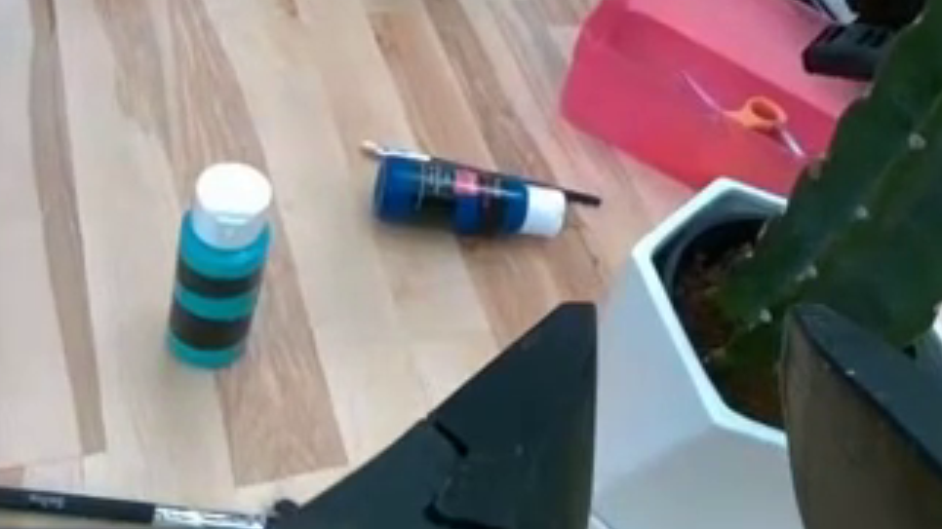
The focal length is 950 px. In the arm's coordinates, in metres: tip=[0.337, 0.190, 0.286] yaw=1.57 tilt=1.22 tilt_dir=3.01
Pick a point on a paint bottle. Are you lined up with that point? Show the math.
Paint bottle: at (229, 217)
Where the gripper would land if lowered straight down: below the image
Error right in the image: about -0.087 m
Error up in the image: about 0.185 m
Image right, in the arm's axes = (cos(yaw), sin(yaw)) = (cos(1.57), sin(1.57)) = (0.001, 1.000)
Image up, in the arm's axes = (-sin(yaw), cos(yaw)) = (-1.000, 0.001)
Move = error right * image right + error up * image up = -0.087 * (0.001, 1.000) + 0.185 * (-1.000, 0.001) = (-0.185, -0.087) m
Goal = tip + move = (0.337, 0.190) + (-0.185, -0.087) = (0.152, 0.103) m
Length of the move = sqrt((-0.185)^2 + (-0.087)^2) = 0.204 m
Lined up (within 0.02 m)? 0.204 >= 0.02, so no
